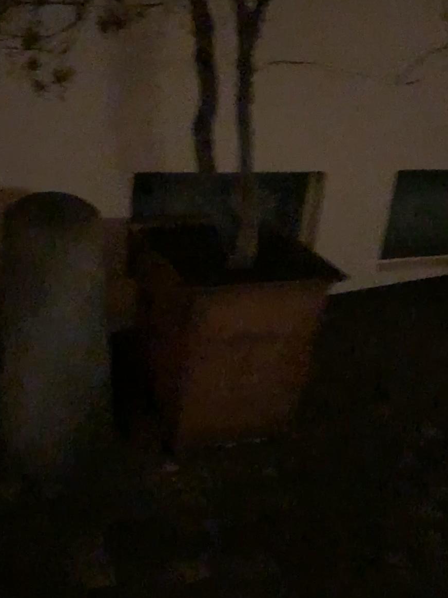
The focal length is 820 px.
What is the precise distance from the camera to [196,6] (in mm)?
1941

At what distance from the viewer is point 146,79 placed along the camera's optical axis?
8.40 feet

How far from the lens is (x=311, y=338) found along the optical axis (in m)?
2.91

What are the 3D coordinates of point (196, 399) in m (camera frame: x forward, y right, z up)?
(2.31, -0.08, -0.28)

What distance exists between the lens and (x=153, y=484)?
2.35 meters

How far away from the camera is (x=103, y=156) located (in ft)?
8.44

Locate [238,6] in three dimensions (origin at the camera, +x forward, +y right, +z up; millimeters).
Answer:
(2079, 37, 751)

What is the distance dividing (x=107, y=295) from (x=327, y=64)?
1.15m

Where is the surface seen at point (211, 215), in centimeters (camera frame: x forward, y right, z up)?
(276, -4, 28)

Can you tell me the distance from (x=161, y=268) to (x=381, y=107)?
3.79 ft

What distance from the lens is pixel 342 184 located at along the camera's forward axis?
3065 mm

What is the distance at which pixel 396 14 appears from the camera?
2.79m

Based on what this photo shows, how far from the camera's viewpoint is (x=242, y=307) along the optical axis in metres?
2.24

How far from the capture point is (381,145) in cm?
305

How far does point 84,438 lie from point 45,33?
1134mm
